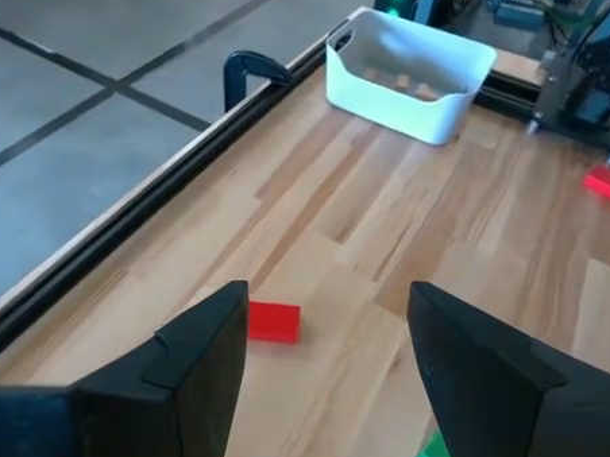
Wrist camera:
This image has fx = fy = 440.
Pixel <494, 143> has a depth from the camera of 22.7 inches.
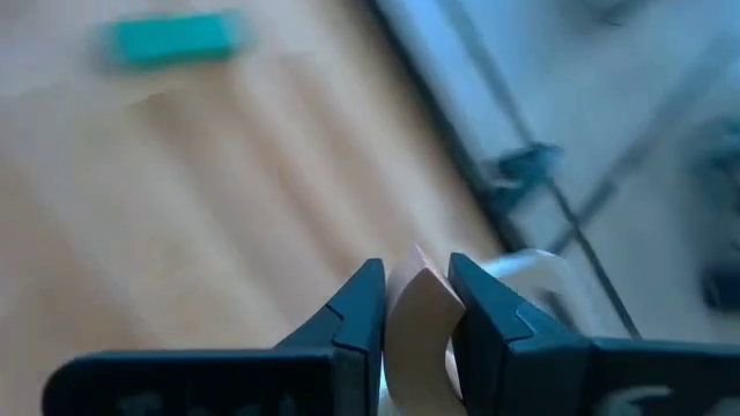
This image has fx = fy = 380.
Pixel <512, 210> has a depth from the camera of 12.4 inches.
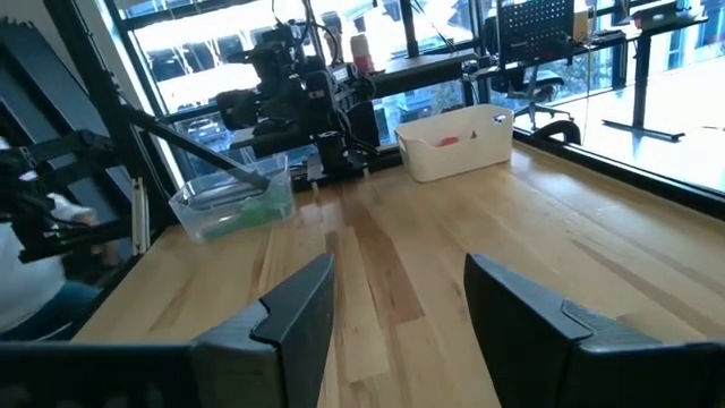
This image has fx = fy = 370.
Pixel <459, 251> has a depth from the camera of 17.0 inches.
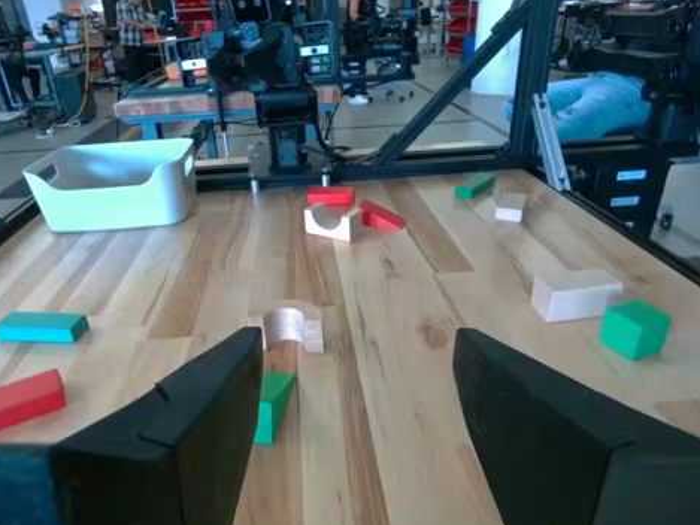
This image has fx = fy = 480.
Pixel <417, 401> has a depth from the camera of 12.9 inches.
